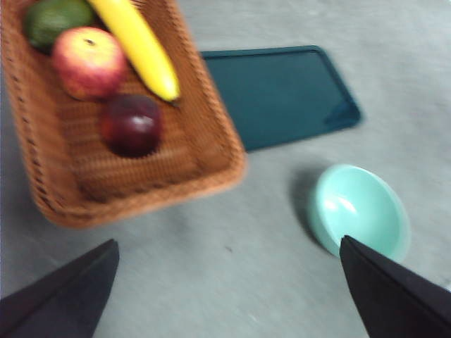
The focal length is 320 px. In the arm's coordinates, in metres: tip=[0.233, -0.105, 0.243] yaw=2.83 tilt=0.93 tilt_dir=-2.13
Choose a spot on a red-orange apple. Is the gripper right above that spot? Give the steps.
Red-orange apple: pixel (87, 60)
Where the gripper would land: (161, 313)
Error right in the image ≈ -0.103 m
Error up in the image ≈ 0.210 m
Image right, in the arm's axes = (cos(yaw), sin(yaw)) = (cos(2.83), sin(2.83)) = (-0.952, 0.307)
Image up, in the arm's axes = (-sin(yaw), cos(yaw)) = (-0.307, -0.952)
Move = error right × image right + error up × image up = -0.103 × (-0.952, 0.307) + 0.210 × (-0.307, -0.952) = (0.034, -0.232) m
New position = tip + move = (0.233, -0.105) + (0.034, -0.232) = (0.267, -0.337) m
Length of the move = √(0.034² + (-0.232)²) = 0.234 m
Lined up (within 0.02 m)? 0.234 ≥ 0.02, so no
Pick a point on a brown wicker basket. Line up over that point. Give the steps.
Brown wicker basket: pixel (211, 141)
Where the gripper would land: (161, 313)
Error right in the image ≈ 0.032 m
Error up in the image ≈ 0.174 m
Image right, in the arm's axes = (cos(yaw), sin(yaw)) = (cos(2.83), sin(2.83)) = (-0.952, 0.307)
Image up, in the arm's axes = (-sin(yaw), cos(yaw)) = (-0.307, -0.952)
Move = error right × image right + error up × image up = 0.032 × (-0.952, 0.307) + 0.174 × (-0.307, -0.952) = (-0.084, -0.156) m
New position = tip + move = (0.233, -0.105) + (-0.084, -0.156) = (0.149, -0.261) m
Length of the move = √((-0.084)² + (-0.156)²) = 0.177 m
Lined up already (within 0.02 m)? 0.177 ≥ 0.02, so no
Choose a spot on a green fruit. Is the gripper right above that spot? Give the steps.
Green fruit: pixel (53, 17)
Where the gripper would land: (161, 313)
Error right in the image ≈ -0.149 m
Error up in the image ≈ 0.268 m
Image right, in the arm's axes = (cos(yaw), sin(yaw)) = (cos(2.83), sin(2.83)) = (-0.952, 0.307)
Image up, in the arm's axes = (-sin(yaw), cos(yaw)) = (-0.307, -0.952)
Move = error right × image right + error up × image up = -0.149 × (-0.952, 0.307) + 0.268 × (-0.307, -0.952) = (0.060, -0.301) m
New position = tip + move = (0.233, -0.105) + (0.060, -0.301) = (0.293, -0.406) m
Length of the move = √(0.060² + (-0.301)²) = 0.307 m
Lined up (within 0.02 m)? 0.307 ≥ 0.02, so no
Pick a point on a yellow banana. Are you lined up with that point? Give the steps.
Yellow banana: pixel (137, 44)
Where the gripper would land: (161, 313)
Error right in the image ≈ -0.064 m
Error up in the image ≈ 0.270 m
Image right, in the arm's axes = (cos(yaw), sin(yaw)) = (cos(2.83), sin(2.83)) = (-0.952, 0.307)
Image up, in the arm's axes = (-sin(yaw), cos(yaw)) = (-0.307, -0.952)
Move = error right × image right + error up × image up = -0.064 × (-0.952, 0.307) + 0.270 × (-0.307, -0.952) = (-0.022, -0.277) m
New position = tip + move = (0.233, -0.105) + (-0.022, -0.277) = (0.211, -0.382) m
Length of the move = √((-0.022)² + (-0.277)²) = 0.278 m
Lined up (within 0.02 m)? 0.278 ≥ 0.02, so no
